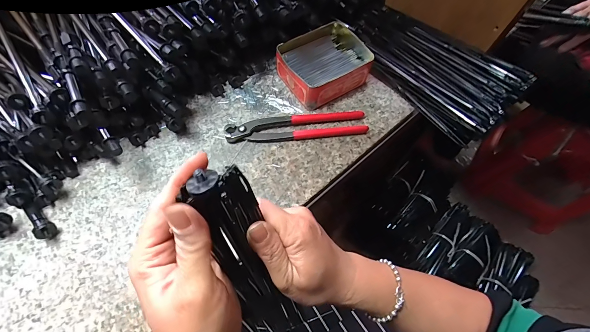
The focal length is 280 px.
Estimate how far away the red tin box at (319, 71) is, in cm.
42.9
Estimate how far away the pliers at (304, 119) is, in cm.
39.7
